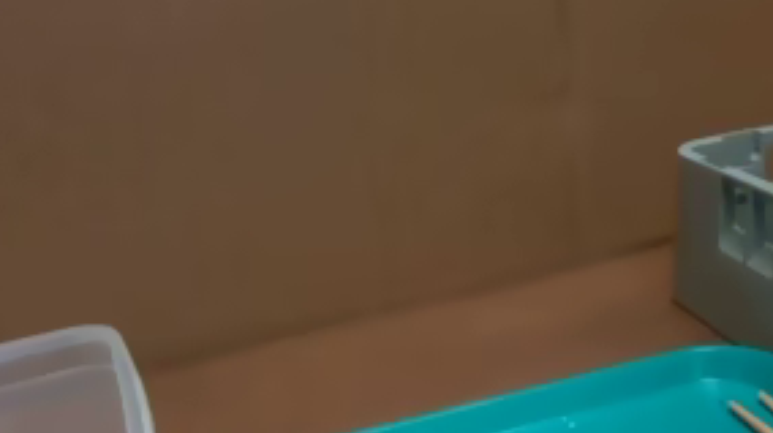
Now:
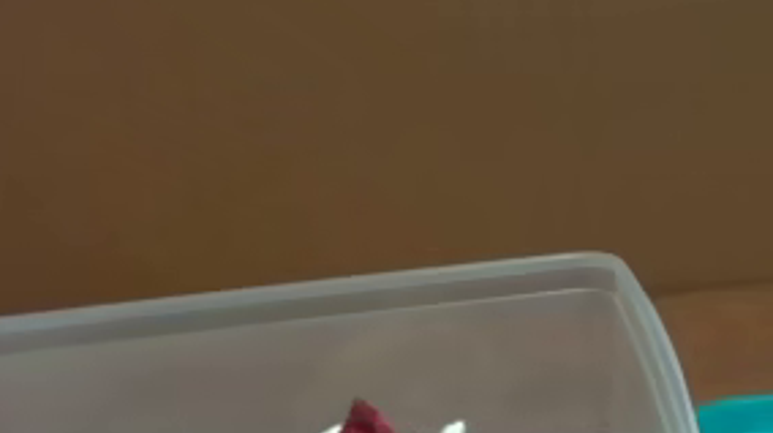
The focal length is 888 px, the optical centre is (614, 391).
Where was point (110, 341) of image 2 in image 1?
out of view
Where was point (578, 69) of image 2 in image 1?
[79, 121]
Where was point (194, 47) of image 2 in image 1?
out of view
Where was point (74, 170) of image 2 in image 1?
out of view
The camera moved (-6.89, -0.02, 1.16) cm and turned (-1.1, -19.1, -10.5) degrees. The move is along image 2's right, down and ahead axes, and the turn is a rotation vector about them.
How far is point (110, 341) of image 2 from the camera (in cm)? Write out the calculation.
Same point in image 1: out of view, so can't triangulate
Estimated depth: about 38.1 cm
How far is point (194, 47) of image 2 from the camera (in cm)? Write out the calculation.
Same point in image 1: out of view, so can't triangulate
Estimated depth: about 53.0 cm
